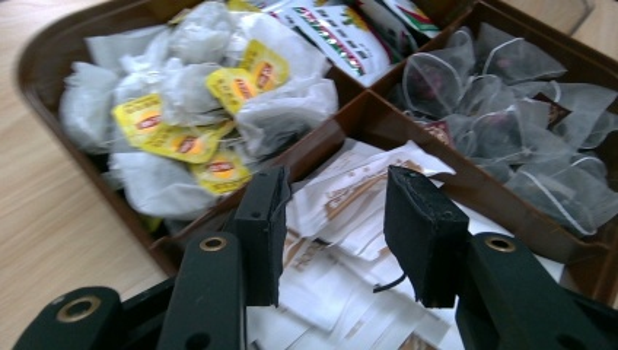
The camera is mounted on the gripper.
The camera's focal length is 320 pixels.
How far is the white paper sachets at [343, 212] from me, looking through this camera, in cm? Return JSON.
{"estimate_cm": 14.4}
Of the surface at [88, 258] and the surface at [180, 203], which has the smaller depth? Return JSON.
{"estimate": "surface at [180, 203]"}
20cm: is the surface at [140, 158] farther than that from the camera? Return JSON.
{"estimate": false}
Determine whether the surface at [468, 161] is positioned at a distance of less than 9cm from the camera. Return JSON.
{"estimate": false}
